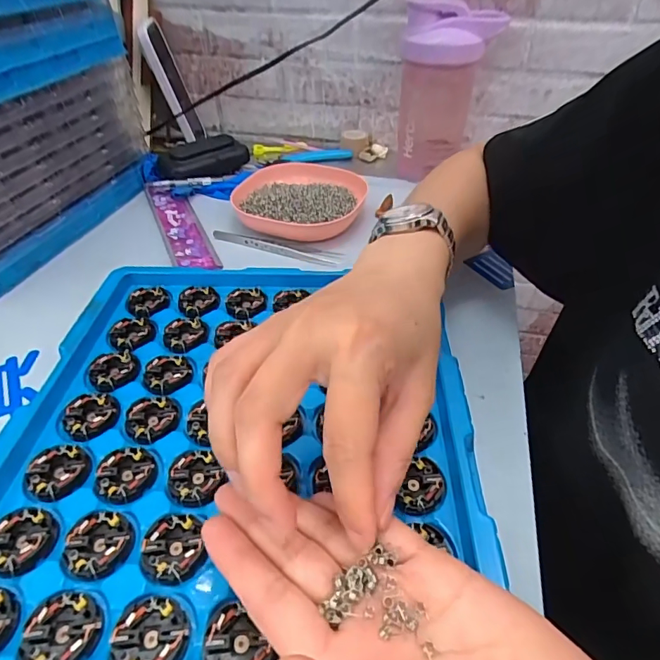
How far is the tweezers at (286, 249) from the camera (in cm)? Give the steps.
Edge pixels: (212, 233), (342, 262)
Real size parallel to the image plane ~ 13.2 cm
Size in the image = sqrt((342 - 212)**2 + (262 - 233)**2) = 133 px
Focal length ~ 450 px
Distance from the camera = focal length * real size / size in the image = 450 * 13.2 / 133 = 44.7 cm
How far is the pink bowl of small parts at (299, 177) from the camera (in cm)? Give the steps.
Edge pixels: (234, 189), (361, 210)
Real size parallel to the image plane ~ 14.0 cm
Size in the image = sqrt((361 - 234)**2 + (210 - 189)**2) = 129 px
Distance from the camera = focal length * real size / size in the image = 450 * 14.0 / 129 = 48.8 cm
